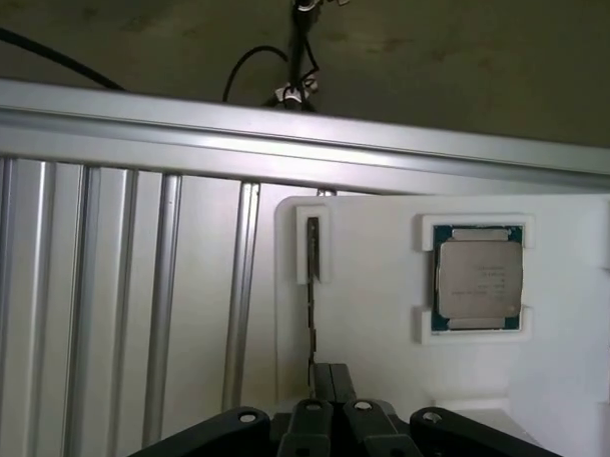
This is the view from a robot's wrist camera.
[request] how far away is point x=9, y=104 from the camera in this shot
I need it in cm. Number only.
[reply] 18.9
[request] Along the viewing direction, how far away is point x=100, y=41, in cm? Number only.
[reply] 101.0
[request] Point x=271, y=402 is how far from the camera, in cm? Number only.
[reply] 20.5
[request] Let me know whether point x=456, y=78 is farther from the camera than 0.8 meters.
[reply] yes
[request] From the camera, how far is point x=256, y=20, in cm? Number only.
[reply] 104.3
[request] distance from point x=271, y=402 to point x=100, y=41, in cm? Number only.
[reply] 111.7
